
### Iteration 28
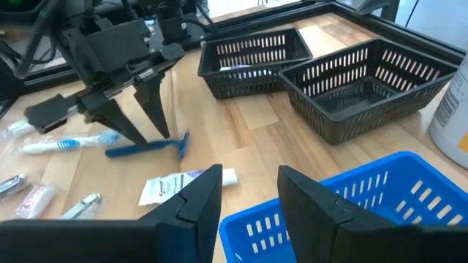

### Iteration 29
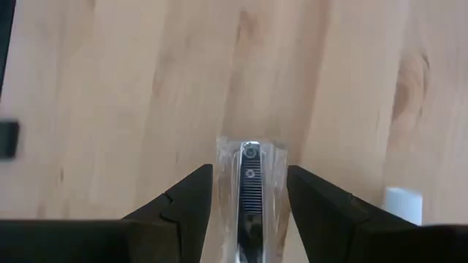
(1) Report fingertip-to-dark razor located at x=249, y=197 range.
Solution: about 24 mm
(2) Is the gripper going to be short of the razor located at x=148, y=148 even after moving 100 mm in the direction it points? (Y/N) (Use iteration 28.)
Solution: Y
